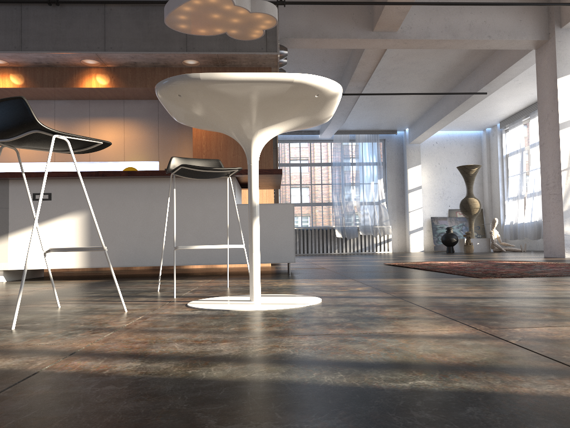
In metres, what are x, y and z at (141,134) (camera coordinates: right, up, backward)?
(-2.39, 1.30, -7.13)

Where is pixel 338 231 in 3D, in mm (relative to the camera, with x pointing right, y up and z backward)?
(997, -209, -15271)

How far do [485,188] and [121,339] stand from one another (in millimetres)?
16326

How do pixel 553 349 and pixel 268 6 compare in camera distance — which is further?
pixel 268 6

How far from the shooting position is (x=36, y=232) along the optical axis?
4404 mm

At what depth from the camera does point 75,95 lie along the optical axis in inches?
270

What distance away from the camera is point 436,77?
1102 cm

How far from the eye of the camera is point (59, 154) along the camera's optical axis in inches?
277

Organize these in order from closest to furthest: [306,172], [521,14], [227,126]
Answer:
[227,126] → [521,14] → [306,172]

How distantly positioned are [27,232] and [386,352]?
4.20 meters

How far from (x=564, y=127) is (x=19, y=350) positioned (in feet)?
25.9

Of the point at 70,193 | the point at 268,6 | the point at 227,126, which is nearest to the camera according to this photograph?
the point at 227,126

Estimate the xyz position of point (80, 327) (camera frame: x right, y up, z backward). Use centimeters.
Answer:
(-76, -35, -166)

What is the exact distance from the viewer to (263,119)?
2.19 meters

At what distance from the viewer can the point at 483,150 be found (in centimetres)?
1640

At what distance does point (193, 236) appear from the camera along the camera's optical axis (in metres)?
4.49

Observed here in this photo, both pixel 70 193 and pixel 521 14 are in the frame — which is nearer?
pixel 70 193

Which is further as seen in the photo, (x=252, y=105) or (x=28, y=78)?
(x=28, y=78)

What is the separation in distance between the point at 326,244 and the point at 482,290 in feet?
43.0

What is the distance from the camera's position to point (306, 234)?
15.7 metres

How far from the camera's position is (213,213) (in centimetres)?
452

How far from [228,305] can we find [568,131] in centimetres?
701

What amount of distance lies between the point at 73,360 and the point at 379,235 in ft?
49.1
